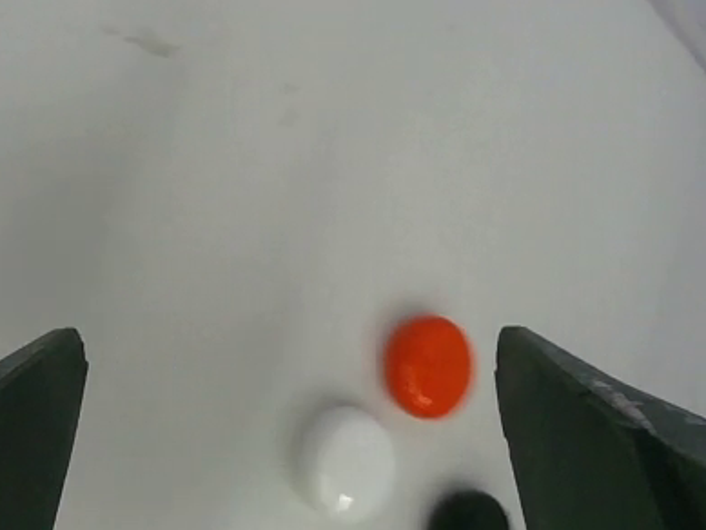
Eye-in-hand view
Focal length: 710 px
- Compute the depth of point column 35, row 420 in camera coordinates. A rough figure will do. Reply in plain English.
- Somewhere near 12 centimeters.
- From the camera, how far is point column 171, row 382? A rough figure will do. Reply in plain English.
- Its depth is about 28 centimeters.
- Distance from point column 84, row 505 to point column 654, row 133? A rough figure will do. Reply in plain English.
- ~43 centimeters
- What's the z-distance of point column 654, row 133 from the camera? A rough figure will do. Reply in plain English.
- 50 centimeters from the camera.
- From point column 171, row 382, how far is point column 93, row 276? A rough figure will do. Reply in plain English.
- Estimated: 5 centimeters.
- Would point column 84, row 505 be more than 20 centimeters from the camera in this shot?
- yes
